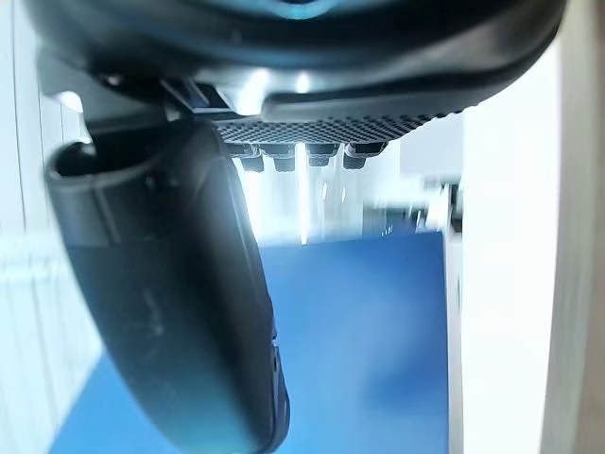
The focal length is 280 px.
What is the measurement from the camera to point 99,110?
1.94 inches

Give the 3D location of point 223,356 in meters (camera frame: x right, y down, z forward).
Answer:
(-0.019, 0.028, 0.063)

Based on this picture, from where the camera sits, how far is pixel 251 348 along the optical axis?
71 mm

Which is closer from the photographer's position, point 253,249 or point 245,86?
point 245,86

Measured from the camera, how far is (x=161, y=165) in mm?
45

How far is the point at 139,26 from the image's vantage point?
4.1 centimetres

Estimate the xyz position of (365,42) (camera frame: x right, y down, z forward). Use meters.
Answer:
(0.009, -0.030, 0.045)

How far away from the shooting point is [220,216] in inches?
2.27

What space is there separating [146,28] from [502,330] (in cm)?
21.3

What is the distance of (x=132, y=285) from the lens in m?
0.050

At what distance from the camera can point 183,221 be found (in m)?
0.049

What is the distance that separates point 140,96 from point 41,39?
0.016 m

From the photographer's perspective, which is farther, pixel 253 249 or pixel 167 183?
pixel 253 249

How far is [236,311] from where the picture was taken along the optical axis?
64 mm

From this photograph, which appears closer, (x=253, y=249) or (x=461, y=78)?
(x=461, y=78)

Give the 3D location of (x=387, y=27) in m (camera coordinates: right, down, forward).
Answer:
(0.012, -0.031, 0.044)

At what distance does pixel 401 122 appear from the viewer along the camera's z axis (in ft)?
0.232

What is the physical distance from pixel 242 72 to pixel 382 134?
0.149ft

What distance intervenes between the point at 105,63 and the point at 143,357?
0.055 m
